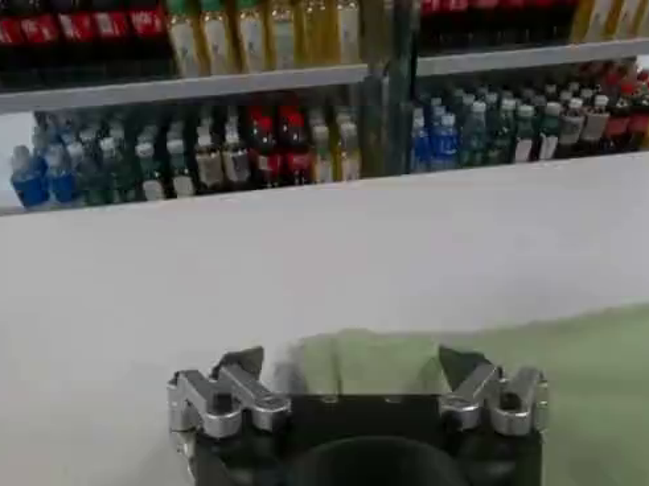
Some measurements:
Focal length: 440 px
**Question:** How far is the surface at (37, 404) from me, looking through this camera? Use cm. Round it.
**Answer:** 22 cm

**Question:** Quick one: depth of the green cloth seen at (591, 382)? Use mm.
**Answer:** 215 mm

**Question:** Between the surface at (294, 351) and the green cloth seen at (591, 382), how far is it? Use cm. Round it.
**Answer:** 15 cm

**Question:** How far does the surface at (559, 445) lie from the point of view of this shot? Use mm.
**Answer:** 189 mm

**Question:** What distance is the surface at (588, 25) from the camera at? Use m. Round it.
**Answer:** 1.07 m

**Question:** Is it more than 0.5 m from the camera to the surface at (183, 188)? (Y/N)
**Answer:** Y

